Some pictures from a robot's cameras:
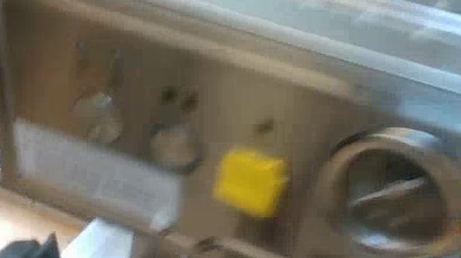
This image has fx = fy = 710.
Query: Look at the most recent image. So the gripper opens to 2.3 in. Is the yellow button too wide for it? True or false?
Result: false
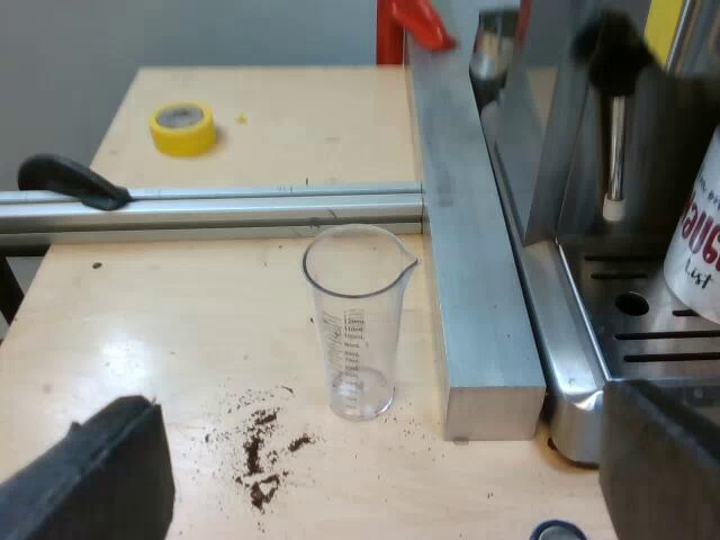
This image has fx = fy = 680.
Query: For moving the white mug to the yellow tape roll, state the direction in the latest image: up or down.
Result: up
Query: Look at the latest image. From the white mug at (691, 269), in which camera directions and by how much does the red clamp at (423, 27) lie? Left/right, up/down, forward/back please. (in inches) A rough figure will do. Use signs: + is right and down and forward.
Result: -5, -9, 10
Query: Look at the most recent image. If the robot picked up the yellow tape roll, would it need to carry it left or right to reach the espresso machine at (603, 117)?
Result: right
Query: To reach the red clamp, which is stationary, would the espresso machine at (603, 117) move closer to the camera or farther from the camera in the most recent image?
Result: farther
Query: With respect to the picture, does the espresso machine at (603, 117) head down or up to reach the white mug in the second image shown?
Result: down
